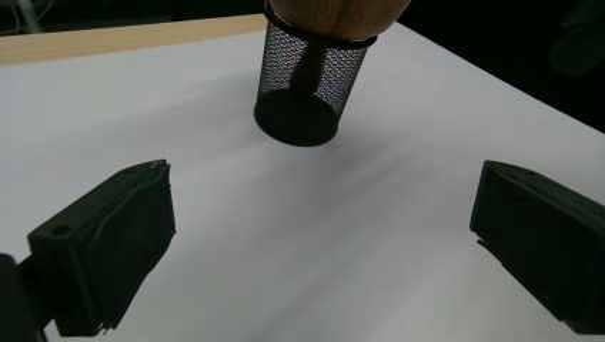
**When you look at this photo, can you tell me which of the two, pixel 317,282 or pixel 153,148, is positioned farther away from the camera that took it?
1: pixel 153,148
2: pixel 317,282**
1

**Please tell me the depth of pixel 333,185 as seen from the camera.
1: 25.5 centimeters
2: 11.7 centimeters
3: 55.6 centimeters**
1

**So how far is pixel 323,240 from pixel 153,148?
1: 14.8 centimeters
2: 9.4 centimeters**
1

